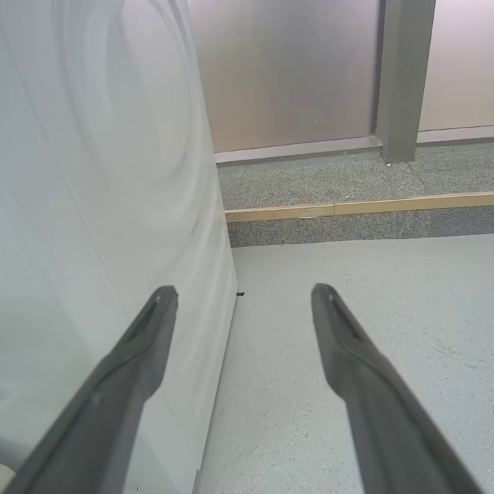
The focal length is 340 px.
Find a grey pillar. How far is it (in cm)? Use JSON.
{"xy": [404, 76], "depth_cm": 89.3}
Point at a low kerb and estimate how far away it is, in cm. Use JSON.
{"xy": [425, 202], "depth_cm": 85.0}
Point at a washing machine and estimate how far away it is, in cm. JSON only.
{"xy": [47, 172], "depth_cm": 21.3}
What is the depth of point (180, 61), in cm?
45.1
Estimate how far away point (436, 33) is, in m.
0.90
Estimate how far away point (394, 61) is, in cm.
88.2
